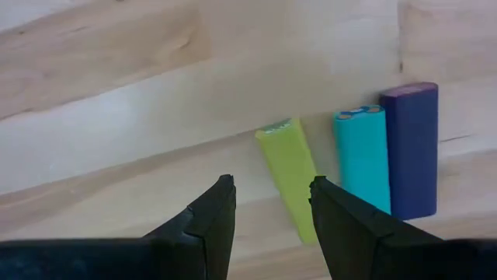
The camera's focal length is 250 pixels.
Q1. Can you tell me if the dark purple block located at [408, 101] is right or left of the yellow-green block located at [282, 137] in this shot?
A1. right

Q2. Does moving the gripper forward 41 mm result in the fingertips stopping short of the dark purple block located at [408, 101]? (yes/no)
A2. no

